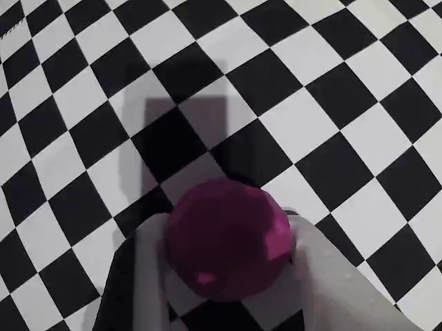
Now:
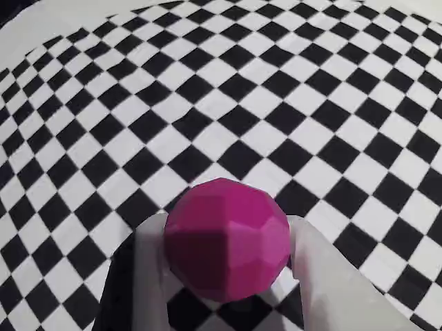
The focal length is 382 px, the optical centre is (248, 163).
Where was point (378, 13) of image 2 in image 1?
out of view
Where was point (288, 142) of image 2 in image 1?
out of view
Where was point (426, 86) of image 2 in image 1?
out of view
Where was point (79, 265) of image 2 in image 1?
[150, 156]
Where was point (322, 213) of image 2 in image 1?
out of view
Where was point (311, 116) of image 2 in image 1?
out of view
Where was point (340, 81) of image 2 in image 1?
out of view
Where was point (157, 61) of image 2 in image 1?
out of view
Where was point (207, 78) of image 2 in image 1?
out of view
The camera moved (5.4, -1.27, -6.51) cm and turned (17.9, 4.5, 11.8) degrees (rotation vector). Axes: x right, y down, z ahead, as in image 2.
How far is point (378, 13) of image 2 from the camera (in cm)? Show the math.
Same point in image 1: out of view, so can't triangulate
Estimated depth ≈ 29.3 cm
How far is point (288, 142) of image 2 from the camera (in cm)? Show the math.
Same point in image 1: out of view, so can't triangulate
Estimated depth ≈ 22.2 cm
